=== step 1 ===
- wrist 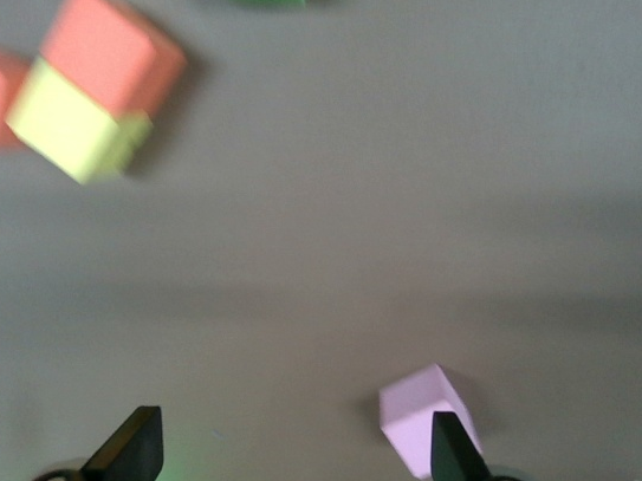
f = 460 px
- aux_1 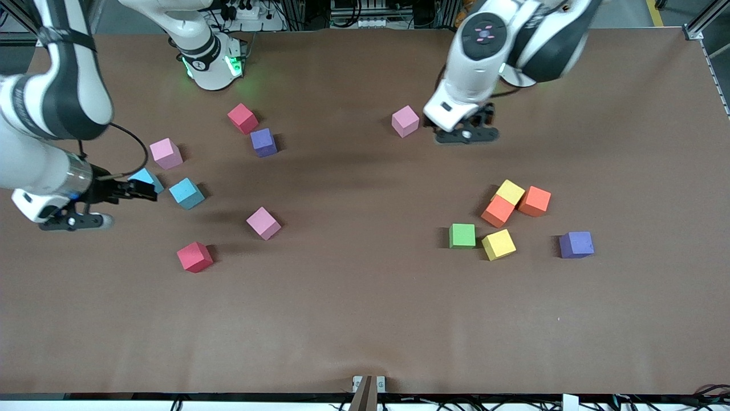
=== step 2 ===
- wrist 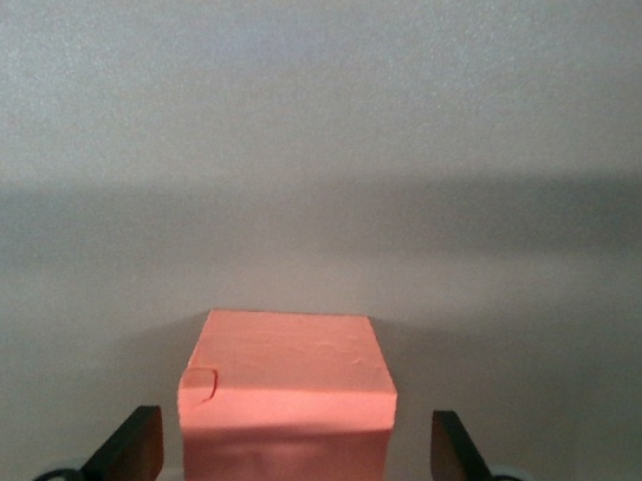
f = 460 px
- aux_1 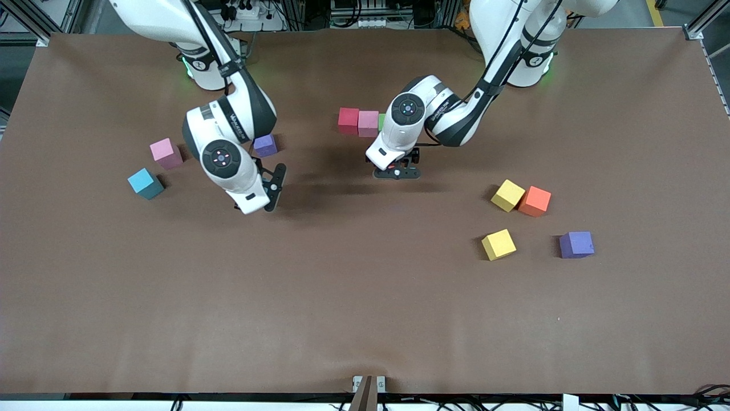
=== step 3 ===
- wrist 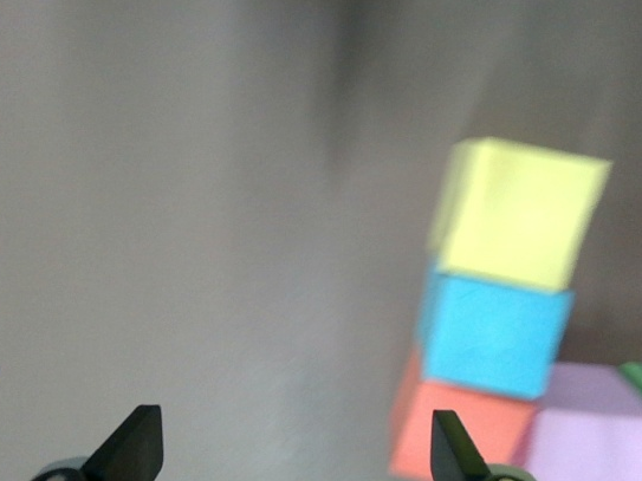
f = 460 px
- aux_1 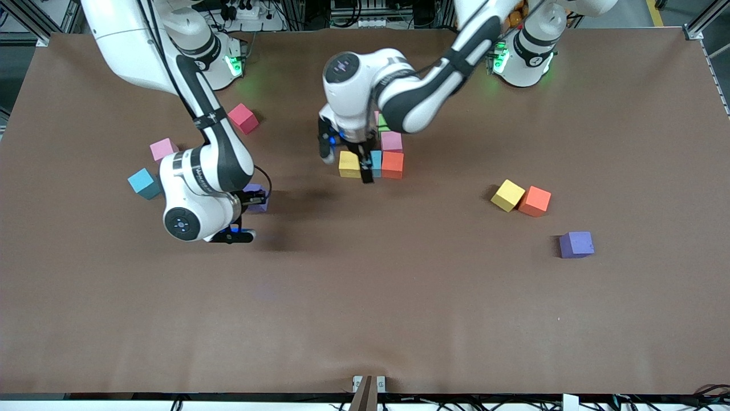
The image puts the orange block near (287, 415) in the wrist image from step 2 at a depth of 12cm.
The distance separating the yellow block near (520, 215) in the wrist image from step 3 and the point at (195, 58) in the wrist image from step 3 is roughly 21cm.
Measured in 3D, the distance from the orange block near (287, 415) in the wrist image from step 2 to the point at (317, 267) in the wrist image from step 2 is 6cm.
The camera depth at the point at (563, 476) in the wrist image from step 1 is 44cm.
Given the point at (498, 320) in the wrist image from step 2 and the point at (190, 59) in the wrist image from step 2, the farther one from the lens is the point at (498, 320) in the wrist image from step 2.
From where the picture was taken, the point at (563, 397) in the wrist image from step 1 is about 42cm away.
